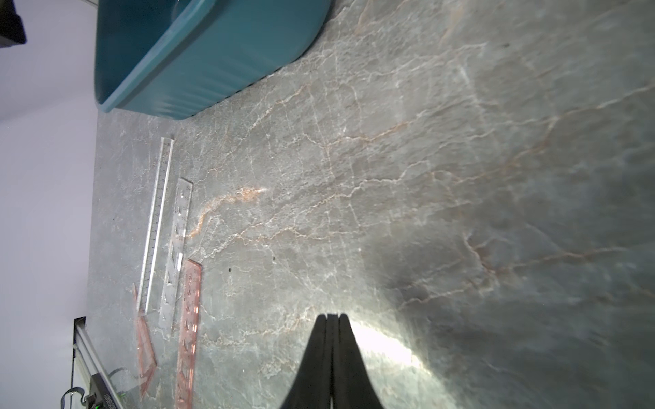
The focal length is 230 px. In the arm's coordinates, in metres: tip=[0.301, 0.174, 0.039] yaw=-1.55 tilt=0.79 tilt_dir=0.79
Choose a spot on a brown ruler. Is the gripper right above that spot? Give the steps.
Brown ruler: at (192, 269)
Spot straight below the gripper: (362, 307)
Offset right in the picture ~ -0.182 m
Offset up in the picture ~ -0.004 m
Picture right, in the arm's axes = (cos(yaw), sin(yaw)) = (cos(-1.55), sin(-1.55)) = (0.021, -1.000)
Picture up, in the arm's axes = (-sin(yaw), cos(yaw)) = (1.000, 0.021)
Move = offset right * picture right + offset up * picture up = -0.182 * (0.021, -1.000) + (-0.004) * (1.000, 0.021) = (-0.008, 0.182) m
New position = tip + move = (0.301, 0.174) + (-0.008, 0.182) = (0.293, 0.356) m
Distance to move = sqrt((-0.008)**2 + 0.182**2) = 0.182 m
Lined up (within 0.02 m)? 0.182 >= 0.02, so no
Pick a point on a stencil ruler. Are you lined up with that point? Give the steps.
Stencil ruler: at (166, 142)
Spot straight below the gripper: (362, 307)
Offset right in the picture ~ -0.254 m
Offset up in the picture ~ 0.124 m
Picture right, in the arm's axes = (cos(yaw), sin(yaw)) = (cos(-1.55), sin(-1.55)) = (0.021, -1.000)
Picture up, in the arm's axes = (-sin(yaw), cos(yaw)) = (1.000, 0.021)
Move = offset right * picture right + offset up * picture up = -0.254 * (0.021, -1.000) + 0.124 * (1.000, 0.021) = (0.119, 0.257) m
New position = tip + move = (0.301, 0.174) + (0.119, 0.257) = (0.420, 0.431) m
Distance to move = sqrt(0.119**2 + 0.257**2) = 0.283 m
Lined up (within 0.02 m)? 0.283 >= 0.02, so no
